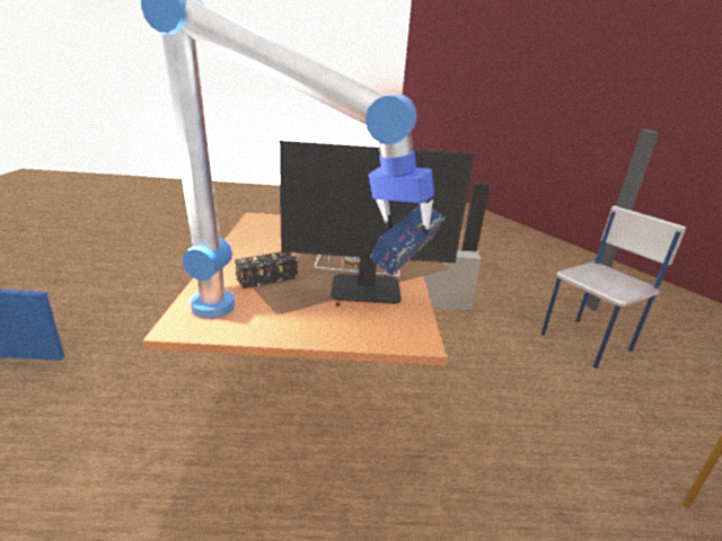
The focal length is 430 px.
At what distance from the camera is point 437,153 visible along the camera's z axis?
1186 millimetres

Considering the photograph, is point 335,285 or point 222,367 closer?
point 335,285

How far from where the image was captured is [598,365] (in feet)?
8.374

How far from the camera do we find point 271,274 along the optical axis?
53.45 inches

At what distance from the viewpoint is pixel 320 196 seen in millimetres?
1241

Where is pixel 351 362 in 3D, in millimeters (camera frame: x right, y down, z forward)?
(-55, 530, 2462)

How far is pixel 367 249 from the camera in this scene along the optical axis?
4.301ft

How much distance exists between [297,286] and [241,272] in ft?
0.581

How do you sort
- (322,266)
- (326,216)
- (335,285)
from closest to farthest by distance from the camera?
1. (326,216)
2. (335,285)
3. (322,266)

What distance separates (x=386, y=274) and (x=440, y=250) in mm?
238

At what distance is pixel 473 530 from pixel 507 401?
2.581 feet

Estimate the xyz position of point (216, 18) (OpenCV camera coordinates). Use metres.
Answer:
(-0.294, -0.511, 0.864)

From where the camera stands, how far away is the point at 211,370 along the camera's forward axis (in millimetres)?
2322

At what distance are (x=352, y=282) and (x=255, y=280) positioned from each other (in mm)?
308

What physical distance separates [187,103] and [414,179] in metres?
0.535

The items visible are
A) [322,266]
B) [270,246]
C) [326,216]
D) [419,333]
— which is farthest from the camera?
[270,246]

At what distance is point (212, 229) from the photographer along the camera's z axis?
3.576 ft

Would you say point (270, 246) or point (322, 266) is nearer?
point (322, 266)

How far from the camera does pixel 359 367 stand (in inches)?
95.28

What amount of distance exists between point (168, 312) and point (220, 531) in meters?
0.897

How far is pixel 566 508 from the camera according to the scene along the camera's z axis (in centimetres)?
170.5

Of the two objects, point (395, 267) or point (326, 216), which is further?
point (326, 216)

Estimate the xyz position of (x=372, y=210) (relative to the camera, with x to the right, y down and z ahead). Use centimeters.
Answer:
(3.5, -17.8, 125.7)
